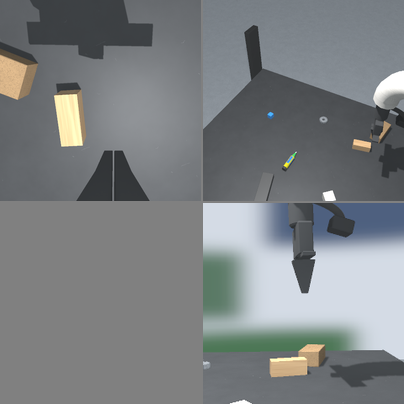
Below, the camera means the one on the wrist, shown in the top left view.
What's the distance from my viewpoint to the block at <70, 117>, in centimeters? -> 24.9 centimeters.
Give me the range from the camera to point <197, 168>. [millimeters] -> 284 millimeters.
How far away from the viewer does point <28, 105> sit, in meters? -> 0.282 meters.
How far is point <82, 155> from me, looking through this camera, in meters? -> 0.295 meters.
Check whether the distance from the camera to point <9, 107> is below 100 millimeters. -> No.
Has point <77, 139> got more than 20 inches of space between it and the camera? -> No.
